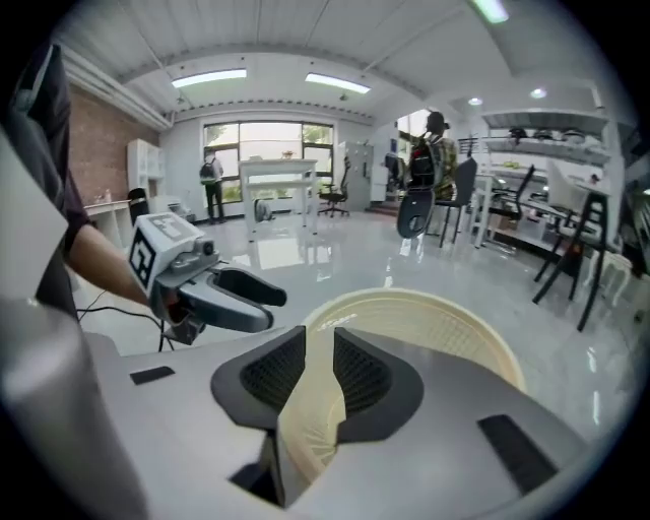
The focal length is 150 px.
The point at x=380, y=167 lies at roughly 388 centimetres from the camera.
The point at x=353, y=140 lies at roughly 386 centimetres from the camera.
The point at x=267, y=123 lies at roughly 321 centimetres from the camera.
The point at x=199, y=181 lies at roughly 300 centimetres from the camera.
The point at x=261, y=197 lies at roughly 397 centimetres from the camera.
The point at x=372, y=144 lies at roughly 405 centimetres from the camera.
